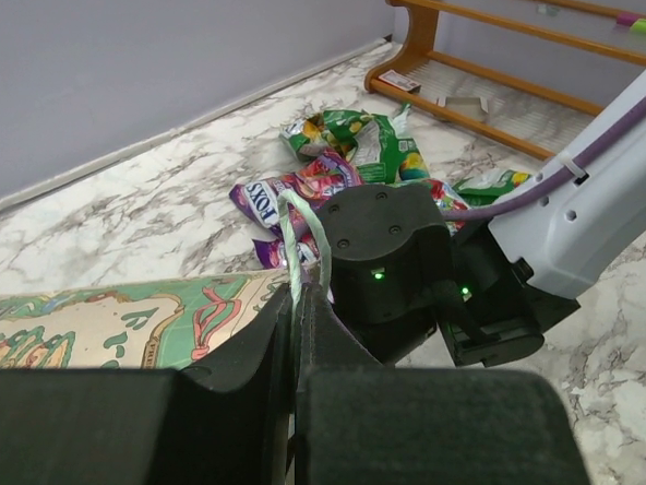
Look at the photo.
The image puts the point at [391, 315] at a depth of 242 millimetres.
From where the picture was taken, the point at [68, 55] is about 552 millimetres away.
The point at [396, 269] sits 215 millimetres from the camera.
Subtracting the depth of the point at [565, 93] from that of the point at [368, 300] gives -473 millimetres.
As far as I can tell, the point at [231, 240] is 516 millimetres from the camera.
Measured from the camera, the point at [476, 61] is 788 millimetres away.
